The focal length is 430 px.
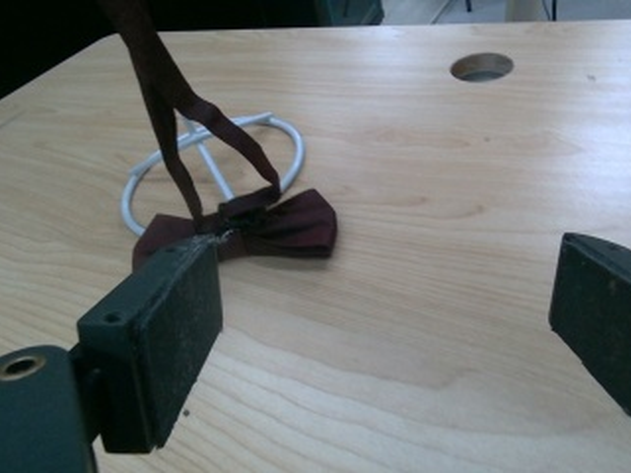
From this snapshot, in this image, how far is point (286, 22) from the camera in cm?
157.6

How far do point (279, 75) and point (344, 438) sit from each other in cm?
33.5

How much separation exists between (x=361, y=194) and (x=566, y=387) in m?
0.151

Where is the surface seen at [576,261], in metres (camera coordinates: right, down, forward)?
(0.055, 0.005, 0.085)

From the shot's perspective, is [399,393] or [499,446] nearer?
[499,446]

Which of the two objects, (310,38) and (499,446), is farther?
(310,38)

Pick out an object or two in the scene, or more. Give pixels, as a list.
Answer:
- bow tie (271, 225)

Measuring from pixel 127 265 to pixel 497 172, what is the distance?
0.231 meters

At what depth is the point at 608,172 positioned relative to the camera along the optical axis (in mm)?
225

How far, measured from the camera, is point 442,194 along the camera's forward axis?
245mm

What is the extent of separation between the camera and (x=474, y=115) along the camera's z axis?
0.290 metres

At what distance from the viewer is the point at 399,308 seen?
202 mm

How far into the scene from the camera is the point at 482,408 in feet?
0.531

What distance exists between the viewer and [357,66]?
381 mm

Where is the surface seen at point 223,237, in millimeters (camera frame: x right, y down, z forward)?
(-50, 1, 244)

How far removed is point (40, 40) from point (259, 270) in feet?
2.996

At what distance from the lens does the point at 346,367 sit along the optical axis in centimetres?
18.9

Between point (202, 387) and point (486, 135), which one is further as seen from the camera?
point (486, 135)
